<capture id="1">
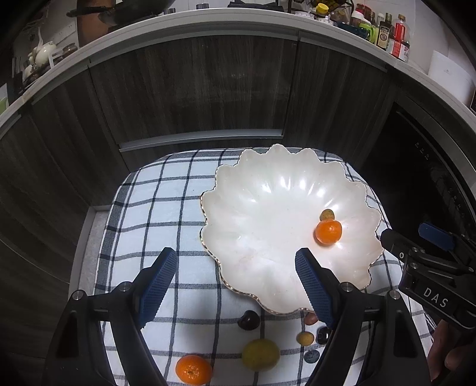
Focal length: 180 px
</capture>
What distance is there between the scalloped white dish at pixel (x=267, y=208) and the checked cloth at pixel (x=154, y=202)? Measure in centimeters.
roughly 21.2 centimetres
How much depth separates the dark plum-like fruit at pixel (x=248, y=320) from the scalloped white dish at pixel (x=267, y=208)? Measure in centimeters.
Something like 12.3 centimetres.
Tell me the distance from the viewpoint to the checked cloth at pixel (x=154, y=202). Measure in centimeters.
32.6 centimetres from the camera.
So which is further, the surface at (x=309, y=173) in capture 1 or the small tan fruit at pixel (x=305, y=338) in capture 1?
The surface at (x=309, y=173) in capture 1 is further.
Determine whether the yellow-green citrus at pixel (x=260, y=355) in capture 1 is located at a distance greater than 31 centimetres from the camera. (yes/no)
no
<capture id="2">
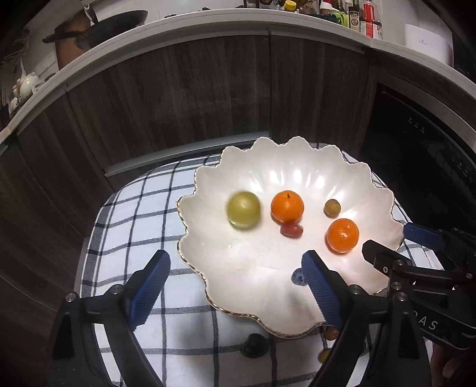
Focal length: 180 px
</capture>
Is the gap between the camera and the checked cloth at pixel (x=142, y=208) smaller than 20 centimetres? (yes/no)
no
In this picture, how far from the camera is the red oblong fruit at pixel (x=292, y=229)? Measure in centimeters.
I'd estimate 23.0 centimetres.
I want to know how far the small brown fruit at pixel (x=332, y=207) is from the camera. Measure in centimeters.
24.0 centimetres.
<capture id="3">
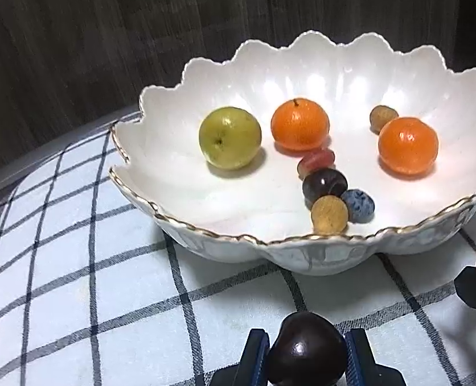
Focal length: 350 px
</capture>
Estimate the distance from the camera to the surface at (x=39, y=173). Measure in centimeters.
The depth is 36.8 centimetres.
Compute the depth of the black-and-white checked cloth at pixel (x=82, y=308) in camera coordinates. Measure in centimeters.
About 20.8 centimetres from the camera.
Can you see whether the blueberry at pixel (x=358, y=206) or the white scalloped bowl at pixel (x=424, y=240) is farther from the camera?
The blueberry is further away.
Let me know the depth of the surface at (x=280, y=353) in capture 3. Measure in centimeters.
That's 10.1 centimetres.
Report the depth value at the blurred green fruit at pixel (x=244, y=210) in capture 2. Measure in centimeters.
Close to 22.3 centimetres.
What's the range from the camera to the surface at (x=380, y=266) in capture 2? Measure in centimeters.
10.0 centimetres, roughly.
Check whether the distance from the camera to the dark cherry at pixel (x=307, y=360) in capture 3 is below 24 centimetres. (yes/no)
yes
